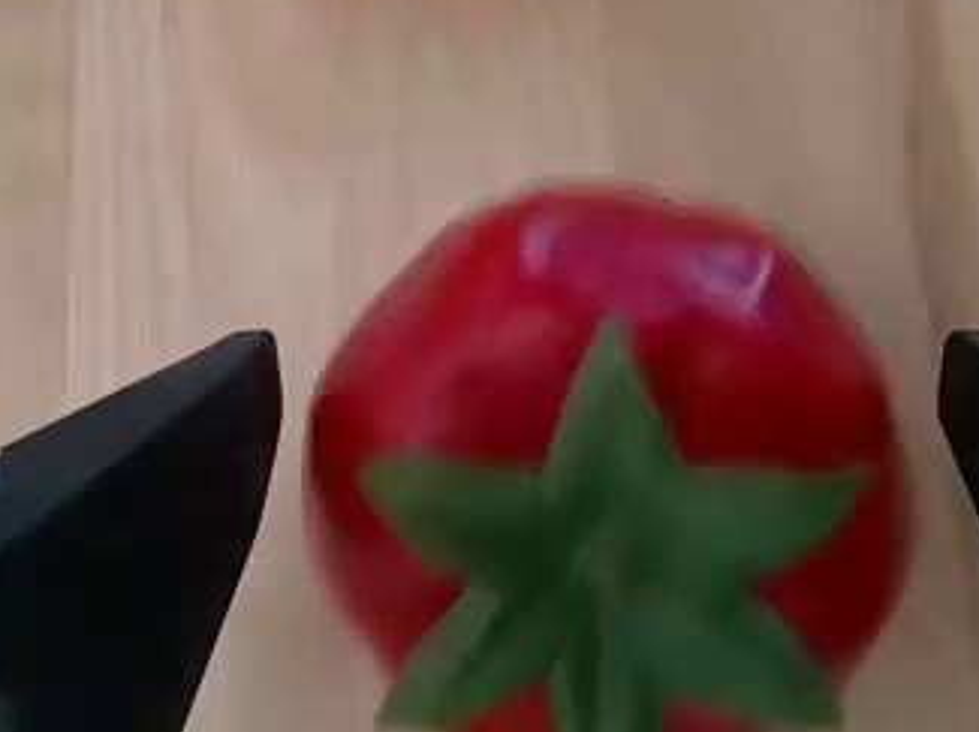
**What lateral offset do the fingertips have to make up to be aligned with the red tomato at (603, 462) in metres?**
I'd say 0.003 m to the left.

